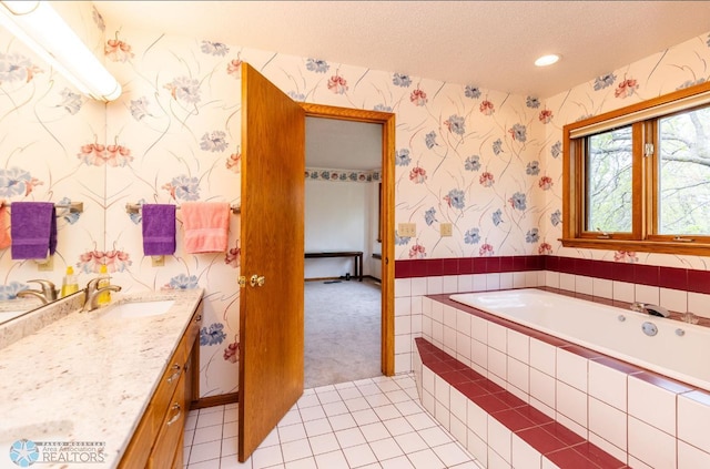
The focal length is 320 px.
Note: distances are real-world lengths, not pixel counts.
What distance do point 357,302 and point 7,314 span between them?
3.71 m

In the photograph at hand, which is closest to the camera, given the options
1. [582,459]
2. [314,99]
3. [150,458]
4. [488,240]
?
[150,458]

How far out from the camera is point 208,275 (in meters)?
1.91

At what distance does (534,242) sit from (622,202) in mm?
669

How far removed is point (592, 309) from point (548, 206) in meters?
0.98

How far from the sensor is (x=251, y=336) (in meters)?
1.54

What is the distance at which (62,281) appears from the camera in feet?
4.58

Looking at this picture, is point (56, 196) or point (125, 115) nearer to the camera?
point (56, 196)

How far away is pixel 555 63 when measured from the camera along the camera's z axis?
210cm

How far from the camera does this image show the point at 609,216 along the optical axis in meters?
2.38

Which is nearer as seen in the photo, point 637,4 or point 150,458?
point 150,458

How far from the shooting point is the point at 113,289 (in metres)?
1.50

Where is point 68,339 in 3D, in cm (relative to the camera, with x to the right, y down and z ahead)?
(-97, 36, 108)

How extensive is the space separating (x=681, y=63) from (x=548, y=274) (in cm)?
162

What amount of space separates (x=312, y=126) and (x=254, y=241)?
7.77 feet

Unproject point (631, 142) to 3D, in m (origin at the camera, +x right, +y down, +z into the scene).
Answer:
(1.90, -0.63, 2.19)

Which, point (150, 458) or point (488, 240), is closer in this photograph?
point (150, 458)

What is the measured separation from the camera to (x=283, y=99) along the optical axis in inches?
71.1

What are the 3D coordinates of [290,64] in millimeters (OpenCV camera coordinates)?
(-414, -1083, 2039)

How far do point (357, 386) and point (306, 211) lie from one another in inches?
158

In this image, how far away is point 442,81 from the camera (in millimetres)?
2396

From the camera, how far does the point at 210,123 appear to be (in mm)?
1895

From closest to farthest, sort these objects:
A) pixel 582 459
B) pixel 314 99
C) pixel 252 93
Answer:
pixel 582 459 < pixel 252 93 < pixel 314 99
